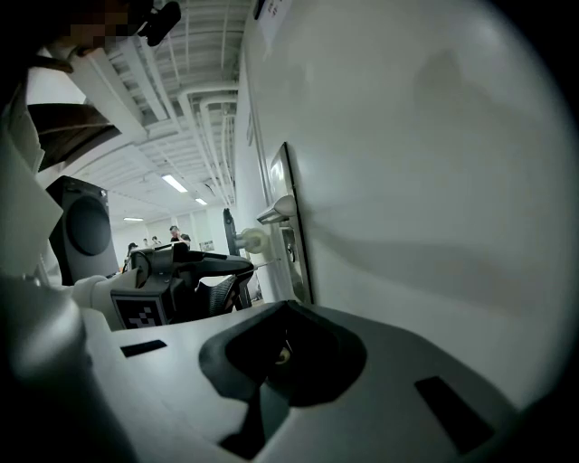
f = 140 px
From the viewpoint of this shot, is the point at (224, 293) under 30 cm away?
Yes

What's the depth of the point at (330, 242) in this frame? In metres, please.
About 0.174 m

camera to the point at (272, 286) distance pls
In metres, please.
About 0.866 m

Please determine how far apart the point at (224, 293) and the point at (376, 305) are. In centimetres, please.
About 18.6 cm

